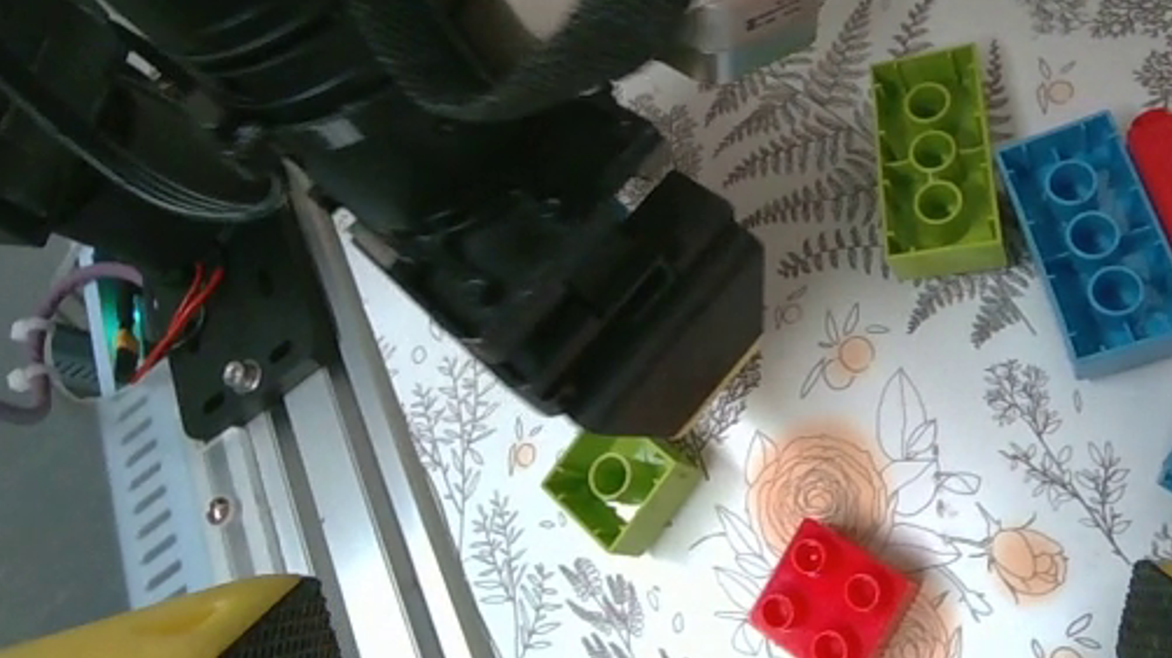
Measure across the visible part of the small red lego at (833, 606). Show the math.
Actual size ≈ 3.3 cm
Edge pixels: (774, 570), (888, 639)
Size in the image = sqrt((888 - 774)^2 + (639 - 570)^2) = 133 px
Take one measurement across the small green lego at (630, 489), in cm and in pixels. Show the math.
Actual size ≈ 3.7 cm
Edge pixels: (573, 443), (671, 522)
Size in the image = sqrt((671 - 573)^2 + (522 - 443)^2) = 126 px
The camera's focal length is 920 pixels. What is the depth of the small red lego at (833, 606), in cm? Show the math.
Distance = focal length * actual size / size in the image = 920 * 3.3 / 133 = 22.8 cm
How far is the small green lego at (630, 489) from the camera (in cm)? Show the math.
Distance = focal length * actual size / size in the image = 920 * 3.7 / 126 = 27.0 cm
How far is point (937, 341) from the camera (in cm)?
26.1
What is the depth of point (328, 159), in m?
0.172
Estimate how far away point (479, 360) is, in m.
0.187
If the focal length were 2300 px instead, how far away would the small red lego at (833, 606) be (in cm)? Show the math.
Distance = focal length * actual size / size in the image = 2300 * 3.3 / 133 = 57.1 cm
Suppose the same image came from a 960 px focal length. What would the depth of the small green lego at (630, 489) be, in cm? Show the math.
Distance = focal length * actual size / size in the image = 960 * 3.7 / 126 = 28.2 cm
